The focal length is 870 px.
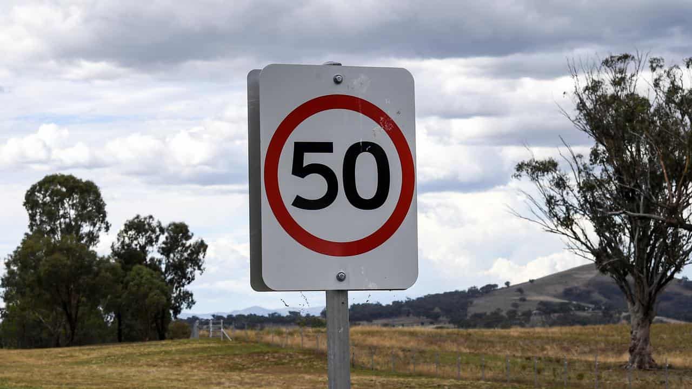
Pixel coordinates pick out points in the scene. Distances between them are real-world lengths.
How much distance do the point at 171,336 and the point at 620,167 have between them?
4634 cm

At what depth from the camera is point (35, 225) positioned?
76.5 meters

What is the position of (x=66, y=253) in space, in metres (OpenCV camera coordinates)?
(-21.68, 4.54, 67.50)

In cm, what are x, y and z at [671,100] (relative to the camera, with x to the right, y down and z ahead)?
(1546, -448, 4141)

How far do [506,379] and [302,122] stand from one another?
36688 mm

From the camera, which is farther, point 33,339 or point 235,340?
point 33,339

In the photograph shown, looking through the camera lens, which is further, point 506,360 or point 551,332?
point 551,332

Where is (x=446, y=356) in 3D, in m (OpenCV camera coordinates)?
(5.89, 9.55, 51.19)

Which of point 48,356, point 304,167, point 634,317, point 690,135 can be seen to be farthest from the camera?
point 48,356

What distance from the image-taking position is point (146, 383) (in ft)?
111

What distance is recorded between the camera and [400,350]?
5384 cm

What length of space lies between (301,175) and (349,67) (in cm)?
46

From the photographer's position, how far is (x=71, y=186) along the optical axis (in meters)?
76.4

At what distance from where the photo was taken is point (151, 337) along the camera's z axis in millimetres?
76062

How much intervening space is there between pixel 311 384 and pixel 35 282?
40.3 metres

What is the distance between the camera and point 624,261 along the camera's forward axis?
43156 mm

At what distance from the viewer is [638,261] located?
43.4 metres

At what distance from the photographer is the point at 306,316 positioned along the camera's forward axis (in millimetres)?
3920

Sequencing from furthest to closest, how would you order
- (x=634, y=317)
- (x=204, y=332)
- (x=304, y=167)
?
(x=204, y=332) → (x=634, y=317) → (x=304, y=167)

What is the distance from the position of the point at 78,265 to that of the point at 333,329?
68.3 metres

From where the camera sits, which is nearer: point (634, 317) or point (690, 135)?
point (690, 135)

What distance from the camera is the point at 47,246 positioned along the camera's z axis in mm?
68062

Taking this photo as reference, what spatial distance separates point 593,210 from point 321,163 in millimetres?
42730
